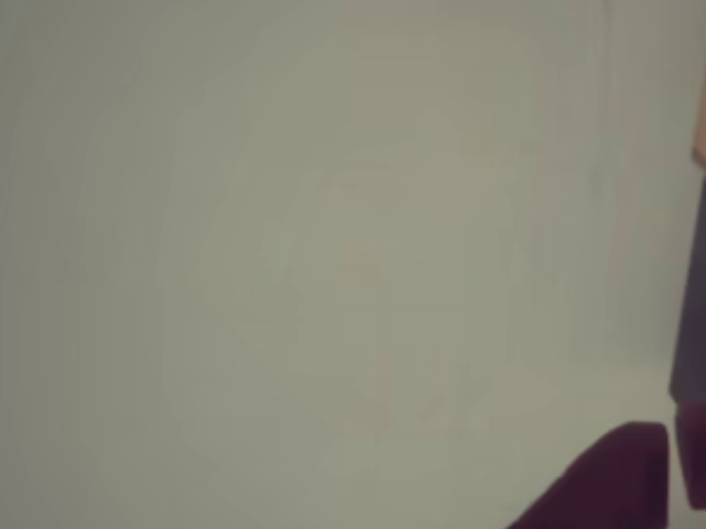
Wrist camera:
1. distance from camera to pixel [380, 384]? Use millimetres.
913
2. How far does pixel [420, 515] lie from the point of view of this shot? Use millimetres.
955
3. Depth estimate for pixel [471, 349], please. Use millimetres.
914
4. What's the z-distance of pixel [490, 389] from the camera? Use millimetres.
928
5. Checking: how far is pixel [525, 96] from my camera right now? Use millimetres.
853
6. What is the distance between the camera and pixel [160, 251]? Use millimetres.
857
